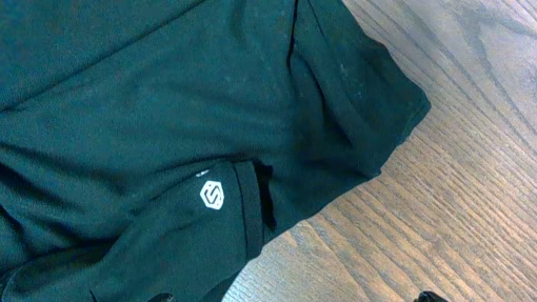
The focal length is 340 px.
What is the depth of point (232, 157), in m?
0.261
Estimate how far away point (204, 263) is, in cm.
23.2
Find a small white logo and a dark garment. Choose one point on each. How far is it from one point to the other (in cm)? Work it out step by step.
Small white logo: pixel (212, 194), depth ≈ 23.1 cm
Dark garment: pixel (124, 95), depth ≈ 25.4 cm
Gap across the image ≈ 10.3 cm
Depth gap = 25.4 - 23.1 = 2.3 cm
Total distance = sqrt(gap across the image^2 + depth gap^2) = sqrt(10.3^2 + 2.3^2) = 10.6 cm
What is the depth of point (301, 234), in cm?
27.2
